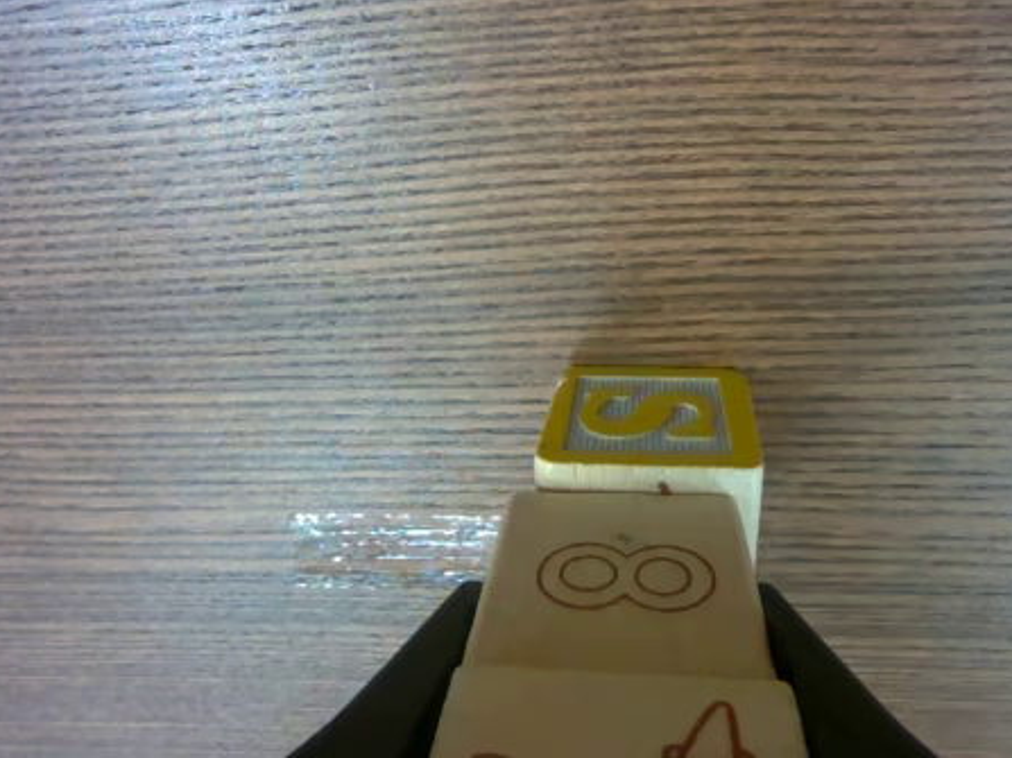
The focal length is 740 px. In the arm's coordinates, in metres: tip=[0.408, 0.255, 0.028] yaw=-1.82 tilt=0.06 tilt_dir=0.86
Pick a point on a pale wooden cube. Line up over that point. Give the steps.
Pale wooden cube: pixel (625, 578)
Spot straight below the gripper: (631, 462)
Error right in the image ≈ 0.002 m
Error up in the image ≈ 0.014 m (measured parallel to the ground, though from here the point appears below the landing spot)
Image right, in the arm's axes = (cos(yaw), sin(yaw)) = (cos(-1.82), sin(-1.82)) = (-0.247, -0.969)
Image up, in the arm's axes = (-sin(yaw), cos(yaw)) = (0.969, -0.247)
Move = error right * image right + error up * image up = 0.002 * (-0.247, -0.969) + 0.014 * (0.969, -0.247) = (0.013, -0.005) m
Target = tip + move = (0.408, 0.255) + (0.013, -0.005) = (0.421, 0.250) m
Distance to move = sqrt(0.013^2 + (-0.005)^2) = 0.014 m
Lined up before the move (within 0.02 m)? 0.014 < 0.02, so yes
